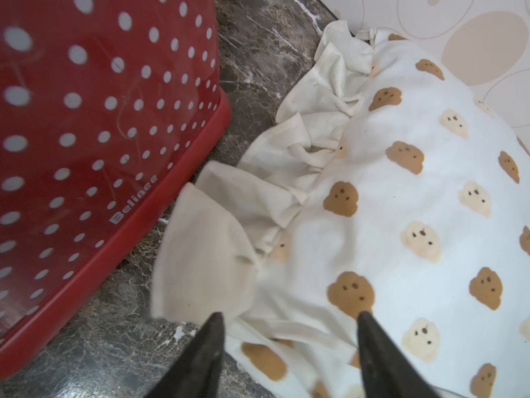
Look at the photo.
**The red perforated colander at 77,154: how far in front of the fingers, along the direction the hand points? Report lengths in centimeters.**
3.9 centimeters in the pointing direction.

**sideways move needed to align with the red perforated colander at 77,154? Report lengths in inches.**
3.9 inches left.

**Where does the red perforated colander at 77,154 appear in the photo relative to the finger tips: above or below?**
In the photo, the red perforated colander at 77,154 is above the finger tips.

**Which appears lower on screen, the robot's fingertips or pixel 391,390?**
In the image, pixel 391,390 appears lower than the robot's fingertips.

